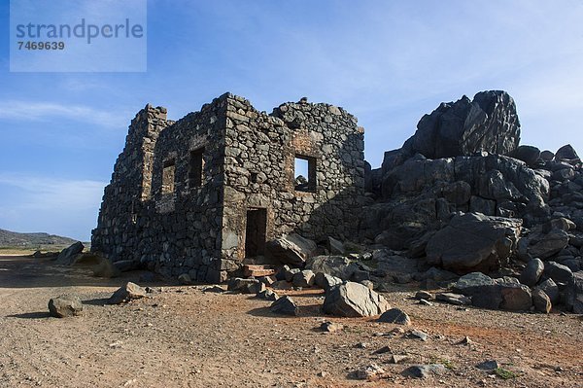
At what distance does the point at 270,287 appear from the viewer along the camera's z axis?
10.0 m

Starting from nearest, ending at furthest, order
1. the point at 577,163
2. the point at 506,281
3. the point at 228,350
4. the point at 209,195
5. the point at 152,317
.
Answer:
the point at 228,350
the point at 152,317
the point at 506,281
the point at 209,195
the point at 577,163

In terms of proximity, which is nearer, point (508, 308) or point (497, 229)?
point (508, 308)

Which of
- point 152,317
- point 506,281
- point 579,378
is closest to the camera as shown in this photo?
point 579,378

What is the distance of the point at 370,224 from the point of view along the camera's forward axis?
14695 millimetres

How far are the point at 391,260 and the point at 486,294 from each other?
3592 millimetres

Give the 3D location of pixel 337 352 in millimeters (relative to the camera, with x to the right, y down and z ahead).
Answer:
(564, 1936, 5023)

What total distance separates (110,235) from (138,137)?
16.5ft

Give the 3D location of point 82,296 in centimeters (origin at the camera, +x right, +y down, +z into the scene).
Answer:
(-491, 239, 964)

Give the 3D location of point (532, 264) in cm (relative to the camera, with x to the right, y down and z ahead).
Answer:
(542, 159, 922)

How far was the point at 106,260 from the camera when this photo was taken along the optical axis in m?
14.1

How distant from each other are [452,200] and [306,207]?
16.0ft

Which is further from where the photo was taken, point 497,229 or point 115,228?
point 115,228

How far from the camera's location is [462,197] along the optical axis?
1362 centimetres

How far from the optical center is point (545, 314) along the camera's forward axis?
25.0 feet

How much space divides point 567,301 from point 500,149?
10930 millimetres

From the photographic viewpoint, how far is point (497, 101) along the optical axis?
59.0 ft

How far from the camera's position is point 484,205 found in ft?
43.7

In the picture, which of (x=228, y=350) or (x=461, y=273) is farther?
(x=461, y=273)

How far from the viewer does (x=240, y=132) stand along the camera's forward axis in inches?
484

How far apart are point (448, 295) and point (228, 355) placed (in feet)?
17.4

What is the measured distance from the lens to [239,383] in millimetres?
4043

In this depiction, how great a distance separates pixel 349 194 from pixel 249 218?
3819 mm
